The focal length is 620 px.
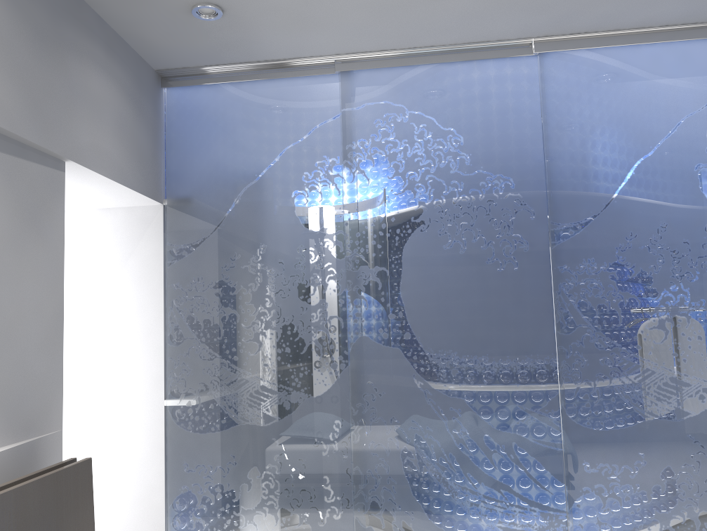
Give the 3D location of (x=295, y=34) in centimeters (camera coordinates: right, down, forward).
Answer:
(-29, -117, 315)

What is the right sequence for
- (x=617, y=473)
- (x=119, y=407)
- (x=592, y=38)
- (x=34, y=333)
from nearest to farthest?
1. (x=34, y=333)
2. (x=617, y=473)
3. (x=592, y=38)
4. (x=119, y=407)

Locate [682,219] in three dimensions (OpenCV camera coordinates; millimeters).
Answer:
(1651, -231, 3128)

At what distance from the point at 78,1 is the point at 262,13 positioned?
800 millimetres

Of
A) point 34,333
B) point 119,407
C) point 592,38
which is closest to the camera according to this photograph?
point 34,333

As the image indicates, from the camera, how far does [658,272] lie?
312 cm

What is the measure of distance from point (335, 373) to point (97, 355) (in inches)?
53.9

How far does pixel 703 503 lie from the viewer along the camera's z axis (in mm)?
2997

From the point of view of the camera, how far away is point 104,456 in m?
3.46

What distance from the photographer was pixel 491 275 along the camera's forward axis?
3.24 m

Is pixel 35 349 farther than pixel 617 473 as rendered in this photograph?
No

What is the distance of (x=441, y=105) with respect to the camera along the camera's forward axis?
3360 mm

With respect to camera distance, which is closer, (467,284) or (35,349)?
(35,349)

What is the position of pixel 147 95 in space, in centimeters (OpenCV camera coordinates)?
(-113, -93, 341)

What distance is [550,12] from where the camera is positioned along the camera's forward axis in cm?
302

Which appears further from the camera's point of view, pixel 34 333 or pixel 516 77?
pixel 516 77

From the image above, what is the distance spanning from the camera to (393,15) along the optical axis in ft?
9.82

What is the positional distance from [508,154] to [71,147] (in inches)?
83.2

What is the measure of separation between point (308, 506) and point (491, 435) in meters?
1.03

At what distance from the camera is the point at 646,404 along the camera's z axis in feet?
10.1

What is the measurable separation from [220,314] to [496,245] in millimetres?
1538

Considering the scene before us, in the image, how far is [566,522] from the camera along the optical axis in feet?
10.1

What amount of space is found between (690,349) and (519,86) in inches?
62.7
